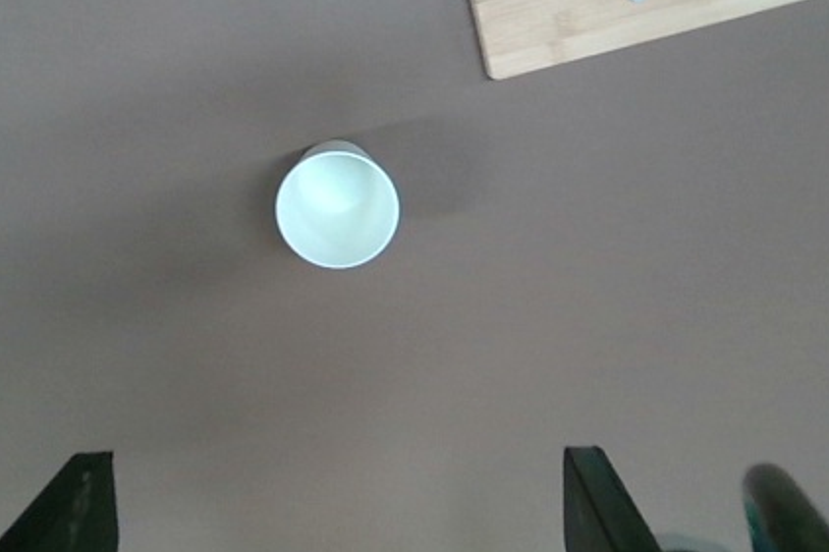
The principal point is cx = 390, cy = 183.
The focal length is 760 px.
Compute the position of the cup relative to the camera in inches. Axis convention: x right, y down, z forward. (-1.5, 0.5, 21.4)
